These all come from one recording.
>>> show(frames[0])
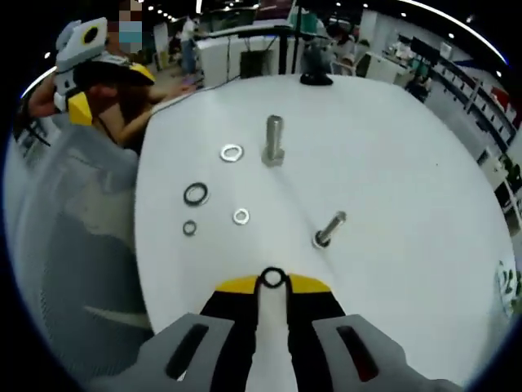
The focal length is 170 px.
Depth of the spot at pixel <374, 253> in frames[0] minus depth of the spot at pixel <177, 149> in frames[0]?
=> -9.2 centimetres
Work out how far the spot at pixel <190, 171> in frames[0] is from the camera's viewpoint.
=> 23.0 centimetres
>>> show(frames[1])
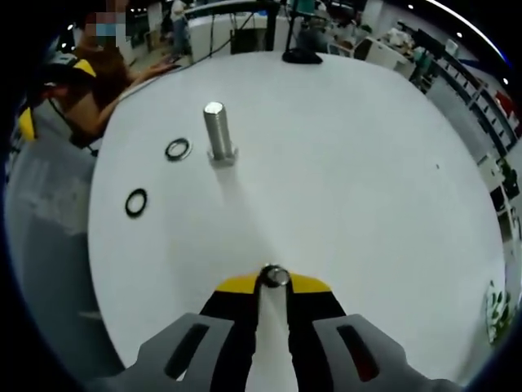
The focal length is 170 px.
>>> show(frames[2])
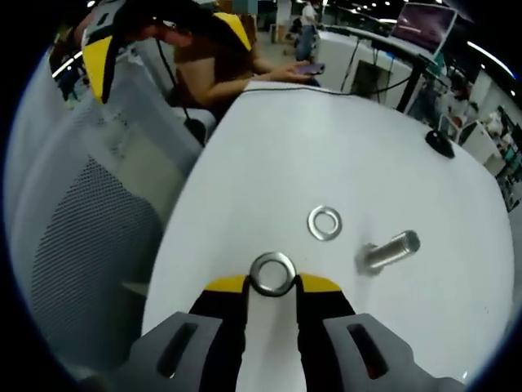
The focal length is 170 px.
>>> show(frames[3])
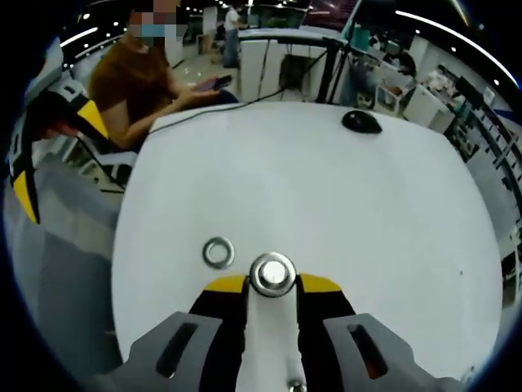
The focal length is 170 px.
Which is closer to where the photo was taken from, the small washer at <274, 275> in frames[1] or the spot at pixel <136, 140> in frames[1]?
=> The small washer at <274, 275> in frames[1]
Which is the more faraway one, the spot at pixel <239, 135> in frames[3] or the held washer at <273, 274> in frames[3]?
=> The spot at pixel <239, 135> in frames[3]
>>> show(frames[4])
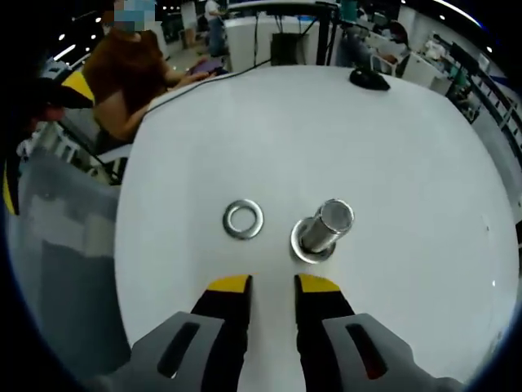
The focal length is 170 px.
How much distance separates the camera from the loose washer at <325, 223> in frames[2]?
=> 16.6 centimetres
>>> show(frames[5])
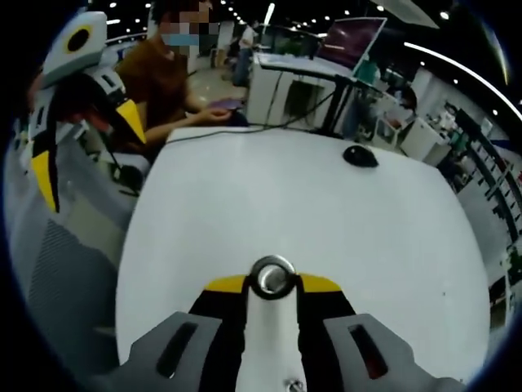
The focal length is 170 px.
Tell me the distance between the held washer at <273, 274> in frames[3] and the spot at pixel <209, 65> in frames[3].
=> 421.4 centimetres
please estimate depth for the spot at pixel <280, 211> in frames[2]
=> 17.4 centimetres
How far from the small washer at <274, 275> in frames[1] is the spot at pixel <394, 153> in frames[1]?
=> 25.0 centimetres
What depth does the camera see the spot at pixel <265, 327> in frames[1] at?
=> 11.5 centimetres
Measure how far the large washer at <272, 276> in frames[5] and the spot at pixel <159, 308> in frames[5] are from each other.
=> 15.1 centimetres
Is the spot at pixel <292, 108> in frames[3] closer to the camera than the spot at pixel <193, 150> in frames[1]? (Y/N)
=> N
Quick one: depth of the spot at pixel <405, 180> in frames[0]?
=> 22.6 centimetres
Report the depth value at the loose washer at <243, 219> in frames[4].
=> 15.0 centimetres
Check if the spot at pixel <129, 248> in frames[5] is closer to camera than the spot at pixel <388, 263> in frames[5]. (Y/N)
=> Y
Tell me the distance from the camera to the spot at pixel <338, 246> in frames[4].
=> 13.5 centimetres
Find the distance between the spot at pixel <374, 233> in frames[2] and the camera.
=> 15.7 centimetres
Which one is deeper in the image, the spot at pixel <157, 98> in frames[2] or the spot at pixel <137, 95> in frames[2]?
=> The spot at pixel <157, 98> in frames[2]
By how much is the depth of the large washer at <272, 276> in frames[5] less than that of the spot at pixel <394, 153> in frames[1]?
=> 8.5 centimetres
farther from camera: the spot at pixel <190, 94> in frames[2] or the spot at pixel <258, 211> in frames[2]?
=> The spot at pixel <190, 94> in frames[2]
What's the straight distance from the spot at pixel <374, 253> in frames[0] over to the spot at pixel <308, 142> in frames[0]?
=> 19.1 centimetres
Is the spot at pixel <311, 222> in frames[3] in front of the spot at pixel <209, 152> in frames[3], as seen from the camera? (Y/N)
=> Y
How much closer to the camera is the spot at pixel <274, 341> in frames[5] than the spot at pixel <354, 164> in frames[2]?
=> 5.7 centimetres
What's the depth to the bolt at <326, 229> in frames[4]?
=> 7.9 centimetres
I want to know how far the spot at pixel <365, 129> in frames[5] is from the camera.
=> 163.7 centimetres
